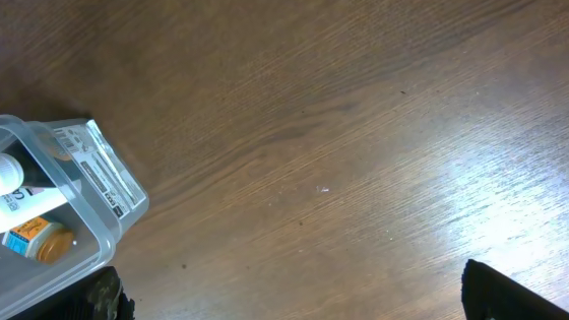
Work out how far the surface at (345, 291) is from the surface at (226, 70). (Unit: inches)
~10.3 inches
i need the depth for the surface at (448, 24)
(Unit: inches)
It's 11.3 inches away.
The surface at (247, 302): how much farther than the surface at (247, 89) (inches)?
About 2.3 inches.
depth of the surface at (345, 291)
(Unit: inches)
14.1 inches or so.
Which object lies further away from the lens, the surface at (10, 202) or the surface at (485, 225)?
Looks like the surface at (485, 225).
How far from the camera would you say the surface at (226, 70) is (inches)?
Roughly 12.1 inches from the viewpoint.
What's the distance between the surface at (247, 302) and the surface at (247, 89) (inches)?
My estimate is 9.2 inches.
